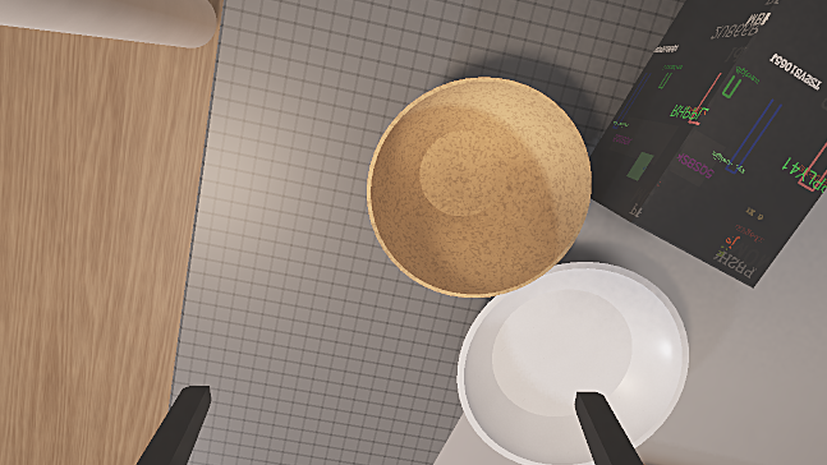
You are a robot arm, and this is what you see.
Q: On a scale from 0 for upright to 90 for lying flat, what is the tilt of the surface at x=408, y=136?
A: 32°.
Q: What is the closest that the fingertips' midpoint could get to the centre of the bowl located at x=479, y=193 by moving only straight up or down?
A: 2.1 inches.
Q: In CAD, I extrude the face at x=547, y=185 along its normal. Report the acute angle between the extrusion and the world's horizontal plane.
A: 32°.
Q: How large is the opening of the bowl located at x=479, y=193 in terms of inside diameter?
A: 3.6 inches.
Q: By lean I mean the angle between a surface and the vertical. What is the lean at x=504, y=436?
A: 43°.
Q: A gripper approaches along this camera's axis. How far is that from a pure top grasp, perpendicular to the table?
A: 17°.
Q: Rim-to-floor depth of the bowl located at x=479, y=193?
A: 1.7 inches.
